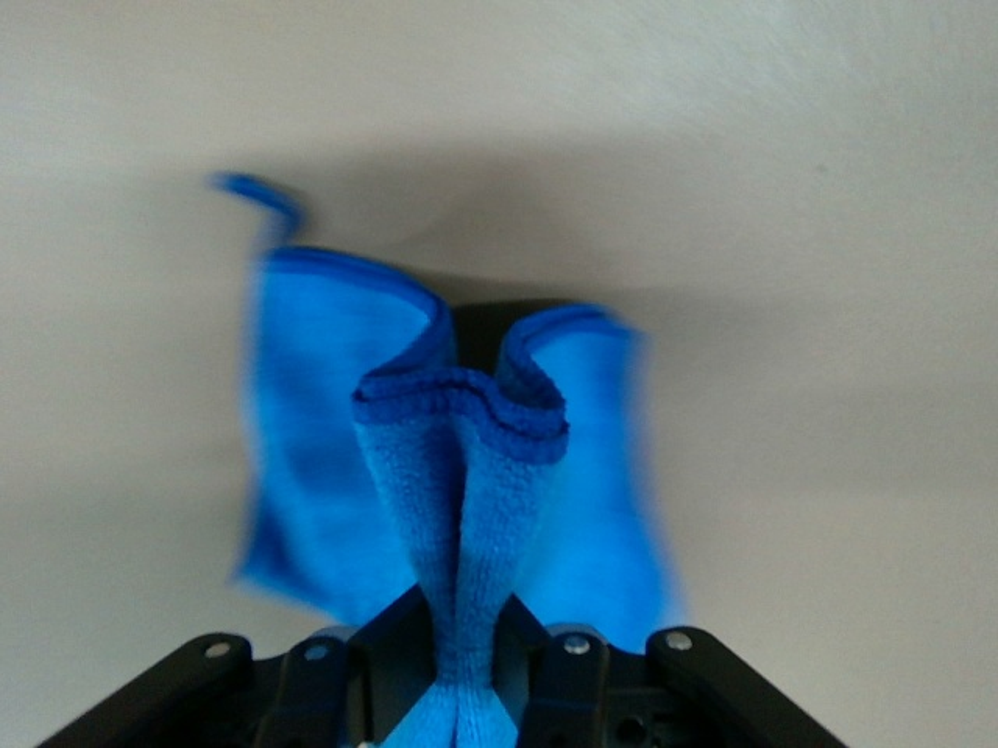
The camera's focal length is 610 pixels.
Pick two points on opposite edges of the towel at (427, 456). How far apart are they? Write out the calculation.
True size ≈ 13.5 cm
Edge pixels: (254, 465), (643, 447)
Size in the image = sqrt((643 - 254)^2 + (465 - 447)^2) = 389 px
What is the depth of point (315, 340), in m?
0.193
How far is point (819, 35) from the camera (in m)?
0.164
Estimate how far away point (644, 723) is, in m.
0.096
